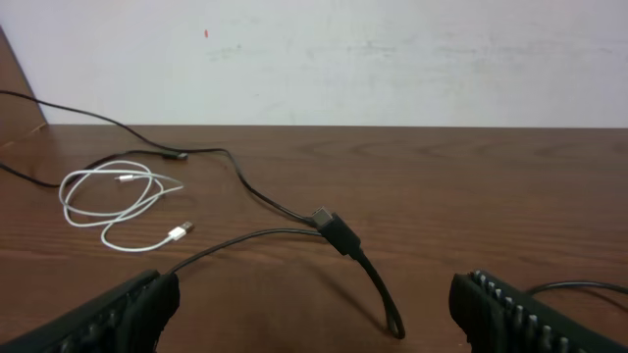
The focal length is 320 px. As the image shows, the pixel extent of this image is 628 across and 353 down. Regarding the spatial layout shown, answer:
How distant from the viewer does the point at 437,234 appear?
355 millimetres

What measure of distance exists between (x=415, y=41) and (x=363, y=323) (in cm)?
46.2

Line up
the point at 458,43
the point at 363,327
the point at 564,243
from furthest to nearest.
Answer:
the point at 458,43, the point at 564,243, the point at 363,327

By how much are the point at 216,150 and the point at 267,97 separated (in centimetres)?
14.3

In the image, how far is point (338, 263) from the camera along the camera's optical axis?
32.0 centimetres

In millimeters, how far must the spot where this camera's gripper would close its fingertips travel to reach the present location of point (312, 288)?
211

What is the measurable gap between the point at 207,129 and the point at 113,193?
0.727 ft

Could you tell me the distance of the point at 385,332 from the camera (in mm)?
256

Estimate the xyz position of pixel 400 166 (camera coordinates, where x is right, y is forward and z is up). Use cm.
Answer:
(12.9, 48.6, 1.6)

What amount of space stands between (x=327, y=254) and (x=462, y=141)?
361 mm

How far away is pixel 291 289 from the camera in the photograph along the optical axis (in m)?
0.293

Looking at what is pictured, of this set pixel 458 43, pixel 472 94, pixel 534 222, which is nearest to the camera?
pixel 534 222

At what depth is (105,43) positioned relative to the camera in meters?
0.554

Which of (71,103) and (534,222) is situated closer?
(534,222)

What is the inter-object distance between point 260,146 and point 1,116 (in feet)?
1.484

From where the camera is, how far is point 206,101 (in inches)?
23.74

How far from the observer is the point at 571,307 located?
0.275 metres

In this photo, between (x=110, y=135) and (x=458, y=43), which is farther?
(x=110, y=135)

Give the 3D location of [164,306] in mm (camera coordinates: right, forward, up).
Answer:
(-44, 91, -37)

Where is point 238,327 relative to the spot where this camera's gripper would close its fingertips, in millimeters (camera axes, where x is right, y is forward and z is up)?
(-63, 167, -90)

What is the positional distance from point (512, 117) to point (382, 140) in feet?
0.866

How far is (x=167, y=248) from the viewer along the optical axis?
1.111ft

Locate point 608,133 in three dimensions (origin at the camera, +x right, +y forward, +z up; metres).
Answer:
(0.542, 0.585, 0.080)

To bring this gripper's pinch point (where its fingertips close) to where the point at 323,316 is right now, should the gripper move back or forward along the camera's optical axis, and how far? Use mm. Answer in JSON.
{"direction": "forward", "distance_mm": 174}

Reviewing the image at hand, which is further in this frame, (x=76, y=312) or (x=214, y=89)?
(x=214, y=89)

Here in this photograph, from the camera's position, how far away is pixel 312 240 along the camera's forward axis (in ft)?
1.141

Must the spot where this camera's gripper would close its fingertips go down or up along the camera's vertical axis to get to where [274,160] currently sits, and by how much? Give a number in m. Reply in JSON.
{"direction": "up", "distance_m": 0.060}
